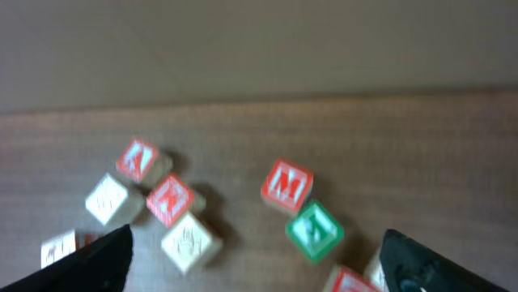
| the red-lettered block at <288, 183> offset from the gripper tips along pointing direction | 9.3 cm |
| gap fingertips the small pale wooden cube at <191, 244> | 11.1 cm |
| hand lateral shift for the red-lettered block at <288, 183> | 2.3 cm to the right |
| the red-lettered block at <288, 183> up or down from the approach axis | down |
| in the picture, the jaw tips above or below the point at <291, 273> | above |
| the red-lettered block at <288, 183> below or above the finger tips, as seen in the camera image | above |
